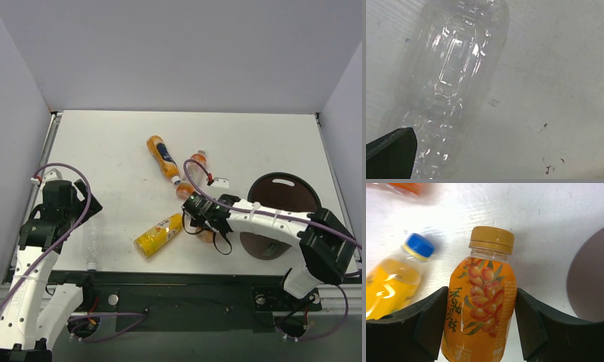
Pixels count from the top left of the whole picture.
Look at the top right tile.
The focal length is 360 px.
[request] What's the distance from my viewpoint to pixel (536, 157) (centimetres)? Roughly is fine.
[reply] Its depth is about 32 centimetres.
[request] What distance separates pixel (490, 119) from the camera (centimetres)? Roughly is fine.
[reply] It's roughly 31 centimetres from the lens.
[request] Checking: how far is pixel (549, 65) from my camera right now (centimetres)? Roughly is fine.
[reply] Maybe 31 centimetres.
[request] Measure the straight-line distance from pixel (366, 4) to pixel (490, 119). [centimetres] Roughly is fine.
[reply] 13 centimetres
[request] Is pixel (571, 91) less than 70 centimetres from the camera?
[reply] yes
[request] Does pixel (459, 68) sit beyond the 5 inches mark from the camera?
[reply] yes
